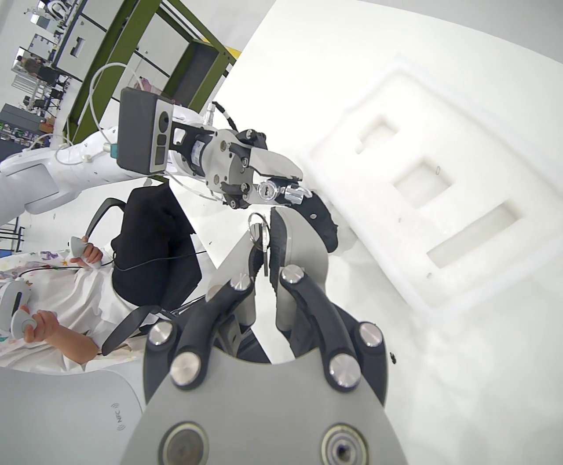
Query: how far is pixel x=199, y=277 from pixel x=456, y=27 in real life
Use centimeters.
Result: 87.3 centimeters
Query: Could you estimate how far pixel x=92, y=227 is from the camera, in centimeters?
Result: 89.3 centimeters
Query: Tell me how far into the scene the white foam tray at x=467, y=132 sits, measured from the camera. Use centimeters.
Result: 23.5 centimeters
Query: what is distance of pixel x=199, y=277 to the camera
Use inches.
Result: 29.9 inches
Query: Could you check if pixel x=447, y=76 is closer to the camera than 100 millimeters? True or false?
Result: false
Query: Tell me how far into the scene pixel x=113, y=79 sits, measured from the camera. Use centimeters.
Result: 67.9 centimeters
